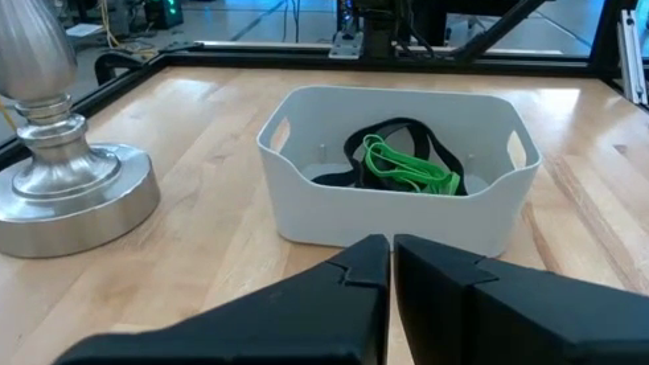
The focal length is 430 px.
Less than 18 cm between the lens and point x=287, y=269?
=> No.
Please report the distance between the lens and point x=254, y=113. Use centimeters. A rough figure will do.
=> Looking through the camera, point x=254, y=113 is about 56 cm away.
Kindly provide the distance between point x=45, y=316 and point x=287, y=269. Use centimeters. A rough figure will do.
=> The distance of point x=45, y=316 from point x=287, y=269 is about 16 cm.
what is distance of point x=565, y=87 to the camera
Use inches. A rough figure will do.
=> Point x=565, y=87 sits 25 in from the camera.
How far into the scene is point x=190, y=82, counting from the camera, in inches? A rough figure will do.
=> Measured from the camera, point x=190, y=82 is 26 in away.
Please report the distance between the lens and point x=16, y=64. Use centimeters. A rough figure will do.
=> Looking through the camera, point x=16, y=64 is about 29 cm away.
